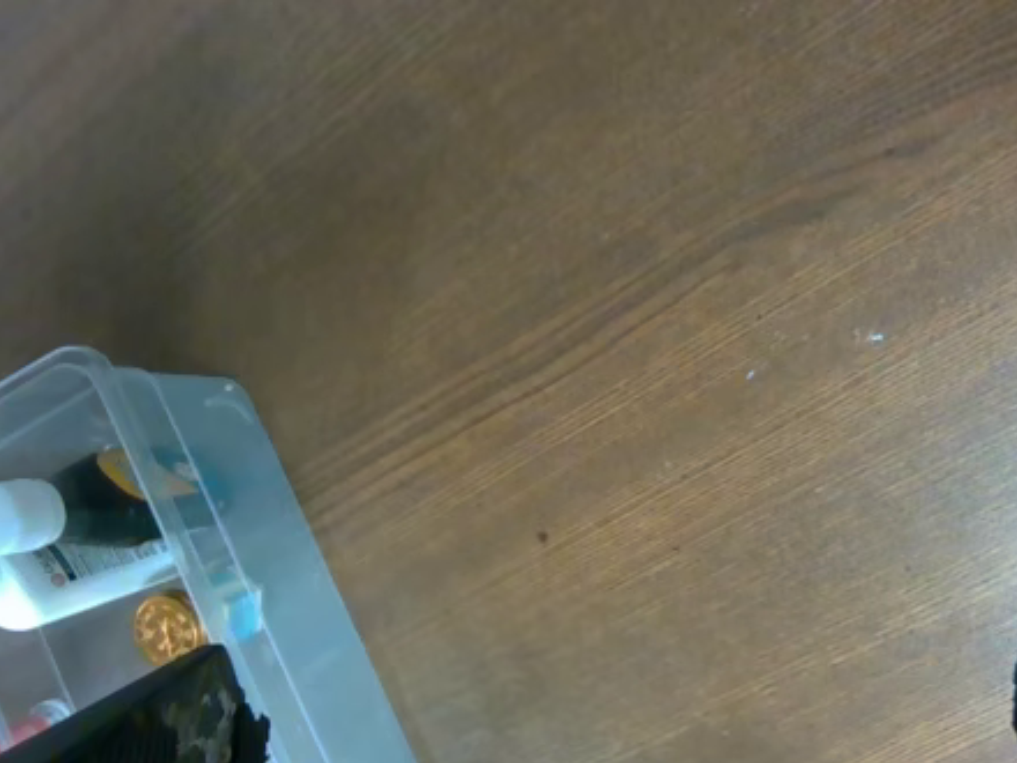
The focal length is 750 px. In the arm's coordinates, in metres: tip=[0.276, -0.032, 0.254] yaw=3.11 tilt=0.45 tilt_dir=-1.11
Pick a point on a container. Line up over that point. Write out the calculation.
Container: at (79, 405)
Where the gripper would land: (726, 468)
Offset right in the image ≈ -0.292 m
Offset up in the image ≈ 0.028 m
Image right, in the arm's axes = (cos(yaw), sin(yaw)) = (cos(3.11), sin(3.11)) = (-1.000, 0.032)
Image up, in the arm's axes = (-sin(yaw), cos(yaw)) = (-0.032, -1.000)
Move = offset right × image right + offset up × image up = -0.292 × (-1.000, 0.032) + 0.028 × (-0.032, -1.000) = (0.291, -0.037) m
New position = tip + move = (0.276, -0.032) + (0.291, -0.037) = (0.567, -0.069) m
Length of the move = √(0.291² + (-0.037)²) = 0.293 m
Lined up to begin with (within 0.02 m)? 0.293 ≥ 0.02, so no
